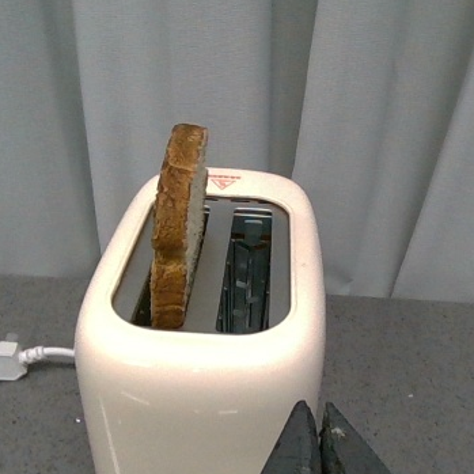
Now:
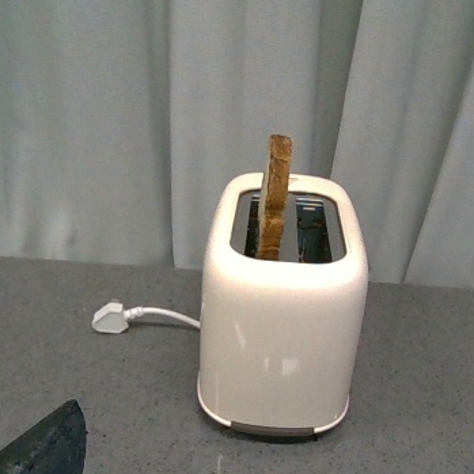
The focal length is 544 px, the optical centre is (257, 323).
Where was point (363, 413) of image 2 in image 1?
out of view
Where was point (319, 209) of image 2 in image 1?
[267, 223]
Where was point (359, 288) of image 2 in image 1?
[308, 367]
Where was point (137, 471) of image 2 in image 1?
out of view
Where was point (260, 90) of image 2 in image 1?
[195, 51]
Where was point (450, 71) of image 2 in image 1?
[454, 22]
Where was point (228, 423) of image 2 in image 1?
out of view
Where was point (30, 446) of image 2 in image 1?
on the gripper
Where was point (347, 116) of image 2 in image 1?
[313, 86]
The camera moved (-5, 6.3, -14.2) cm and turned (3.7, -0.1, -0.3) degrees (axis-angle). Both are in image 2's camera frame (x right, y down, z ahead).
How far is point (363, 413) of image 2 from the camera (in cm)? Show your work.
Match in image 1: out of view, so can't triangulate
Estimated depth ≈ 50.4 cm
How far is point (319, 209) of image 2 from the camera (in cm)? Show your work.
Match in image 1: (267, 223)
Lens distortion: small
Without the rotation = (267, 223) rotated by (-3.7, 0.1, 0.3) degrees = (268, 259)
Disparity in x = 268 - 319 = -51 px
Pixels from centre = 268 - 257 = 11 px
Depth = (focal length × move right - pixels from centre × move ahead) / disparity = (544 × (-5) - 11 × (-14.2)) / (-51) = (-2720 - (-156.2)) / (-51) = -2563.8 / (-51) = 50.3 cm
